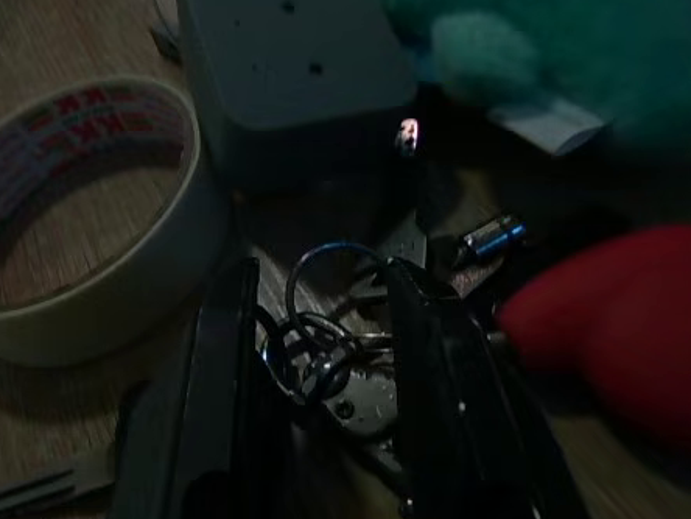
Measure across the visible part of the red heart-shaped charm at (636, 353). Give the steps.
Real size: about 3.4 cm
Opposite edges: (636, 233), (636, 423)
Size in the image = 423 - 233 = 190 px
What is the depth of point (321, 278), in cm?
14.6
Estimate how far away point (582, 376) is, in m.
0.11
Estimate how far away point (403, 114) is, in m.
0.14
